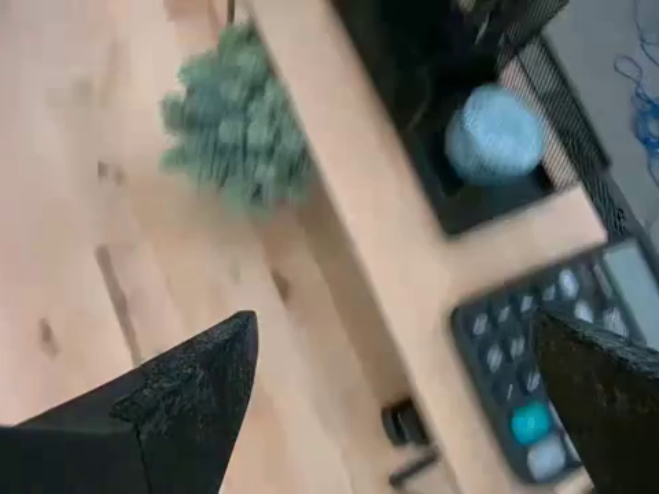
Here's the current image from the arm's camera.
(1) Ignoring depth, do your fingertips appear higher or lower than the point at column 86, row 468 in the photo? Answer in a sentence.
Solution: The fingertips are higher in the photo.
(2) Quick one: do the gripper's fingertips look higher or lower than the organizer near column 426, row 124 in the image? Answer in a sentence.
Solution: The gripper's fingertips are lower in the image.
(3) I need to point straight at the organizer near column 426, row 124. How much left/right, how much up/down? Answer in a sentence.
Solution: The sideways and vertical offset from the gripper's axis to the organizer near column 426, row 124 is 0.040 meters to the right and 0.028 meters up.
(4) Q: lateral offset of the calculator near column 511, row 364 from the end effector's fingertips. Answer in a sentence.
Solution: The off-center distance of the calculator near column 511, row 364 from the gripper centerline is 0.085 meters to the right.
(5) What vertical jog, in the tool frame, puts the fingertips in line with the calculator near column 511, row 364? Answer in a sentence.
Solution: The up/down move of the end effector in its own frame that lines it up with the calculator near column 511, row 364 is 0.104 meters down.
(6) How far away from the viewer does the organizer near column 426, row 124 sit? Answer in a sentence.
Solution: In this image, the depth of the organizer near column 426, row 124 is roughly 0.307 meters.
